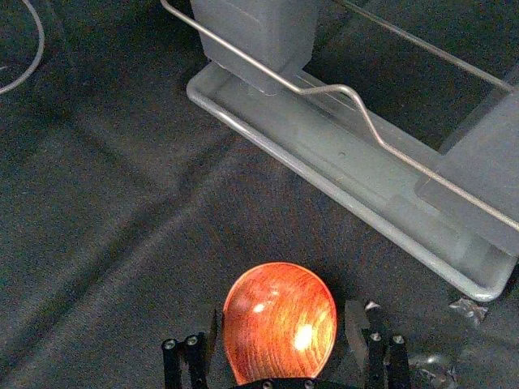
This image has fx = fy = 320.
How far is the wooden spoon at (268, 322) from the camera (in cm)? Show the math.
True span ≈ 6.1 cm
Endpoints: (223, 327), (336, 315)
Span in pixels = √((336 − 223)² + (327 − 315)²) = 114 px
Distance = focal length × true span / span in pixels = 320 × 6.1 / 114 = 17.1 cm
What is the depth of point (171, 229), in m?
0.211
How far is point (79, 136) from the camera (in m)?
0.235
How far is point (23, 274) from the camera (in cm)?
20.4
